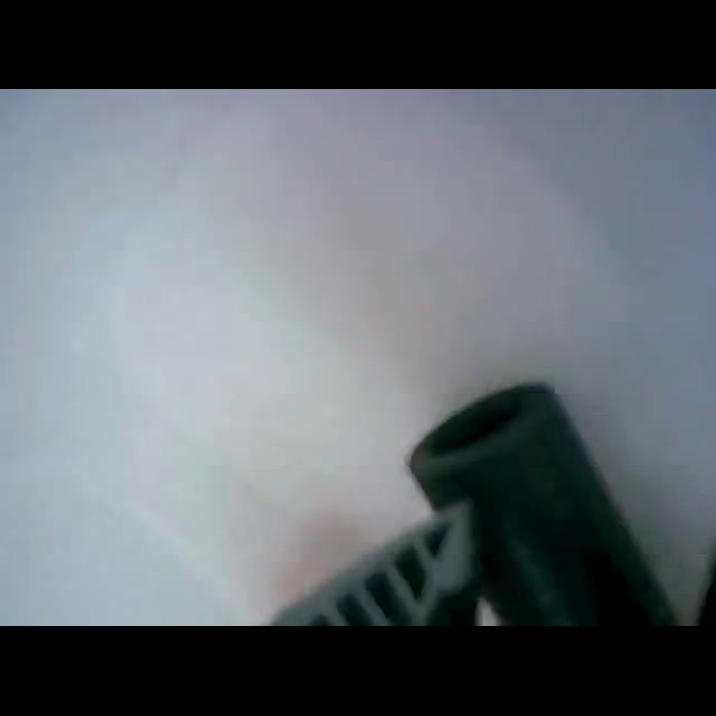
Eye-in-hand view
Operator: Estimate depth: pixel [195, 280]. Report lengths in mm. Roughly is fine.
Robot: 162 millimetres.
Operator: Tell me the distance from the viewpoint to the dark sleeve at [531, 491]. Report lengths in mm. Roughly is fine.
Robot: 113 millimetres.
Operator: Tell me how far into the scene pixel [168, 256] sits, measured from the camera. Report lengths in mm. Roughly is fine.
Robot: 164 millimetres.
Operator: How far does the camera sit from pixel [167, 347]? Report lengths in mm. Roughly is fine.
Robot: 156 millimetres.
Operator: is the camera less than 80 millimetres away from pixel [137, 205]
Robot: No.
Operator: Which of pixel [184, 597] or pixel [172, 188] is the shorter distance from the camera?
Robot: Pixel [184, 597].
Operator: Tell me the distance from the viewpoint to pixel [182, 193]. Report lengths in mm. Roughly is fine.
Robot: 170 millimetres.
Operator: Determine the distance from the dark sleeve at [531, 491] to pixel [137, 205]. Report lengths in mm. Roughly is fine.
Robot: 148 millimetres.
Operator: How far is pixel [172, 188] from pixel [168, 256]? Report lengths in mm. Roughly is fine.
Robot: 25 millimetres.
